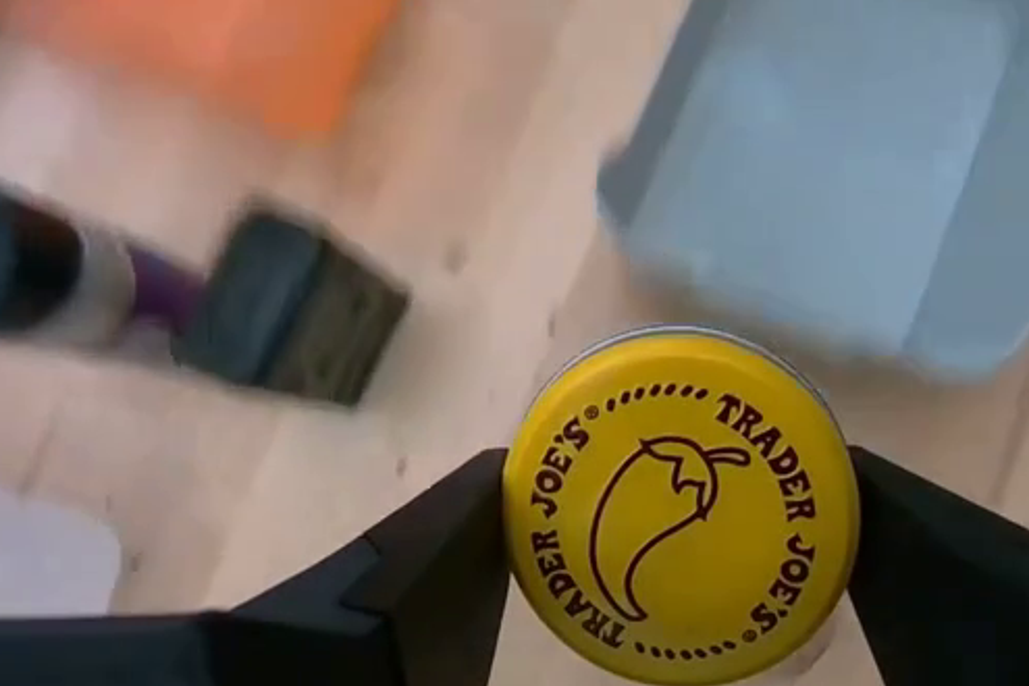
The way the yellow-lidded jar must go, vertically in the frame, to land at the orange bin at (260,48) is up.
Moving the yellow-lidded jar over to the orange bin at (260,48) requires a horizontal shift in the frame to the left.
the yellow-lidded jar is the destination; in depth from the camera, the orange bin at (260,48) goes closer
